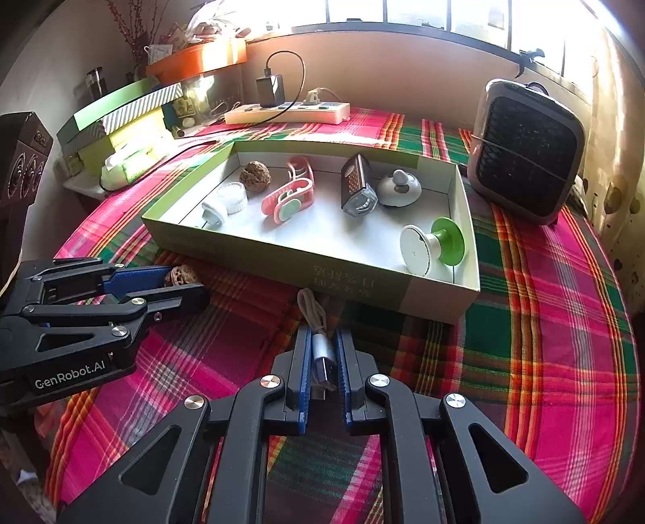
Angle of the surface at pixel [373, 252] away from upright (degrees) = 89
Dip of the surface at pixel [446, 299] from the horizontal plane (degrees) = 89
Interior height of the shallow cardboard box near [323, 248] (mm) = 35
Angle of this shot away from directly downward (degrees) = 42
